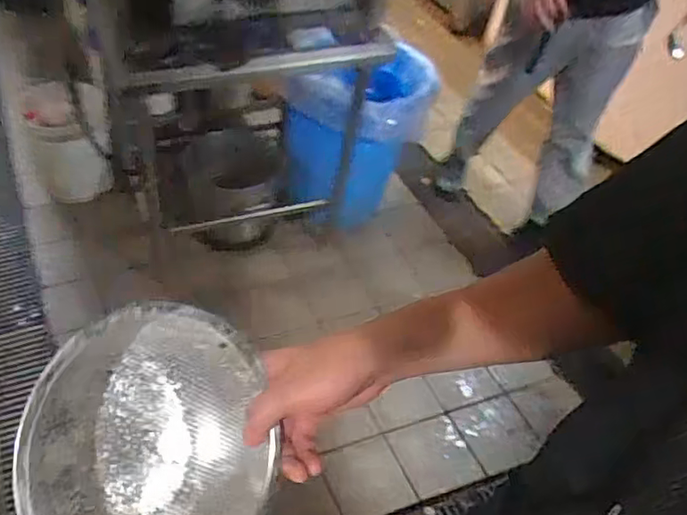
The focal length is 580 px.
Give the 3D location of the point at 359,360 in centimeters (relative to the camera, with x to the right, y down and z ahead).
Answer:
(0.9, 7.4, 41.6)

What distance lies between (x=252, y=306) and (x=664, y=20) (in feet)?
5.193

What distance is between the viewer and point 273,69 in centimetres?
160.2

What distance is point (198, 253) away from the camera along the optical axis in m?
1.908

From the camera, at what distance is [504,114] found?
2372 mm

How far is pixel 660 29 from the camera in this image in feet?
7.054

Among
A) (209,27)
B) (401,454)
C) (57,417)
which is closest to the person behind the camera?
(57,417)

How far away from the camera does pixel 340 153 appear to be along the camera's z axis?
7.002 ft

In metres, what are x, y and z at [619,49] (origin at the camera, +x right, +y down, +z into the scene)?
(0.847, -0.646, 2.141)

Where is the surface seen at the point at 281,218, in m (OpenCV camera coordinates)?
(-0.228, -0.127, 2.014)

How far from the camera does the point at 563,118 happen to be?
2.259m

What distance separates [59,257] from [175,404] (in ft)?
5.425

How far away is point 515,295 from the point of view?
47.3 cm

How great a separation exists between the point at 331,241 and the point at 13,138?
1.174 meters

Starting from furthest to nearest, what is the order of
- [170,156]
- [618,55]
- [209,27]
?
1. [618,55]
2. [170,156]
3. [209,27]

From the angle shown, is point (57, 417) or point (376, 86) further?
point (376, 86)

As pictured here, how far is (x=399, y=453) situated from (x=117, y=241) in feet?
3.810

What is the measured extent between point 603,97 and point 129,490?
85.97 inches

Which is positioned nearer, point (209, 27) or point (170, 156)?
point (209, 27)

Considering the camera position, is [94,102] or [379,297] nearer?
[94,102]

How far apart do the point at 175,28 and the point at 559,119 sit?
145.8 cm

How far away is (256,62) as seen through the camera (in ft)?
4.936

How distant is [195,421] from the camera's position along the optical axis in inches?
17.23
